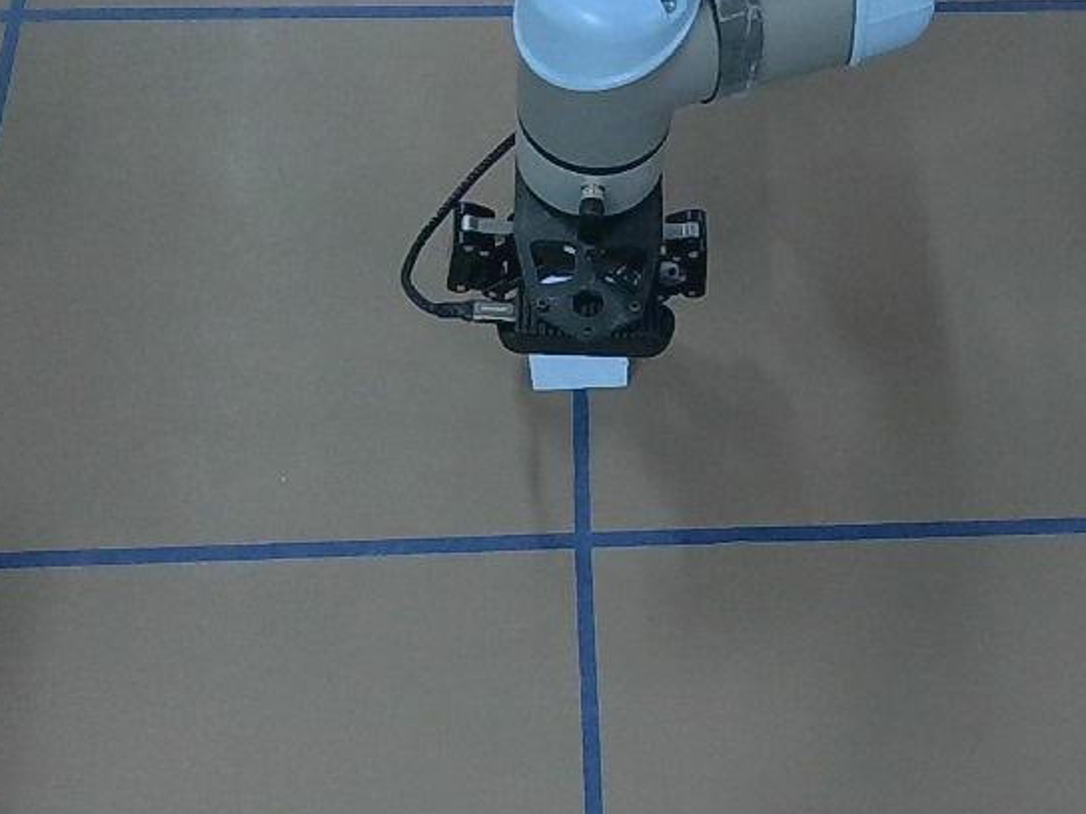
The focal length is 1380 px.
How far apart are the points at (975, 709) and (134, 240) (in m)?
0.608
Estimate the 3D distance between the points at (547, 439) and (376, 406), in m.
0.111
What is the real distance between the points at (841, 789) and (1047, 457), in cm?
24.8
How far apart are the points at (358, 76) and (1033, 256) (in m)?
0.482
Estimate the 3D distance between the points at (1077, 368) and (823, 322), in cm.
16.7
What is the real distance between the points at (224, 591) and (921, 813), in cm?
42.3
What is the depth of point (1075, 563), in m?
0.844
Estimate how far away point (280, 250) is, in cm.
90.8
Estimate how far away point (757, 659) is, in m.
0.809
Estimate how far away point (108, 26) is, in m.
0.969
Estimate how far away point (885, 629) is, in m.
0.818
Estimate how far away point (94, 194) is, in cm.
91.6
